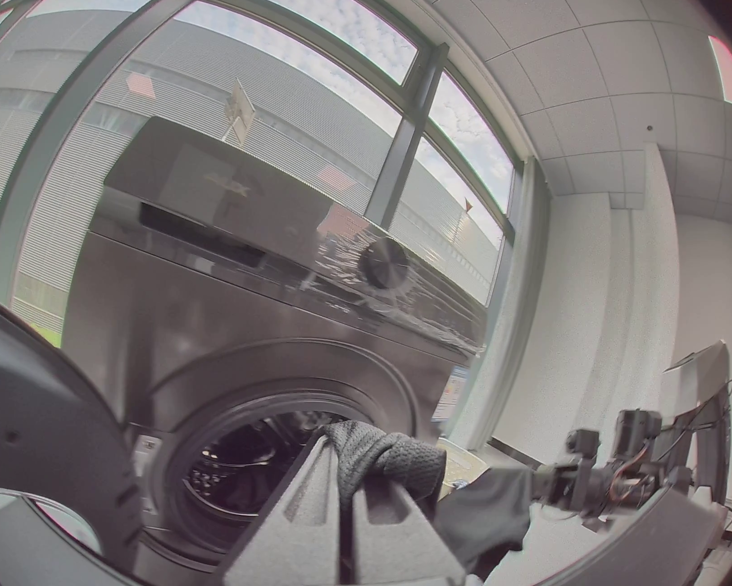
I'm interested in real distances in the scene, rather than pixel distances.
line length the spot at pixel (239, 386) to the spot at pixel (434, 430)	36.1 cm
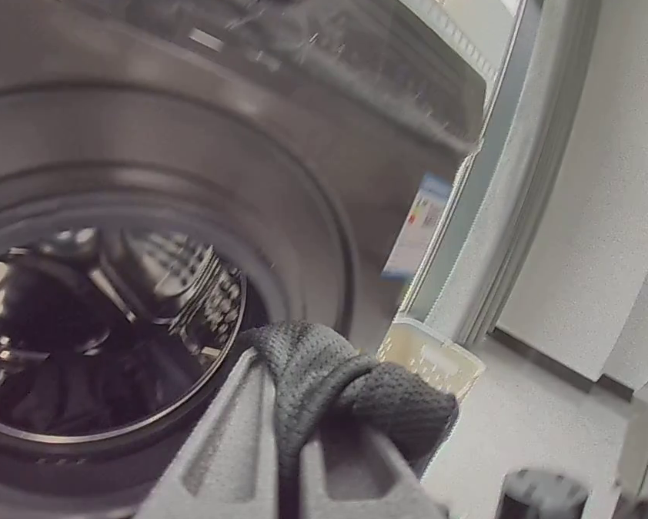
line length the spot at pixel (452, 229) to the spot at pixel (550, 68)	95.3 cm
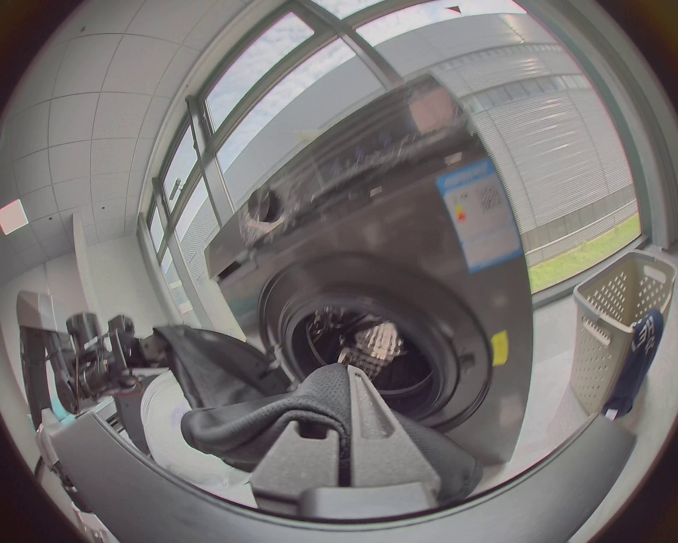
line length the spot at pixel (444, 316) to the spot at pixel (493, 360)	10.5 cm
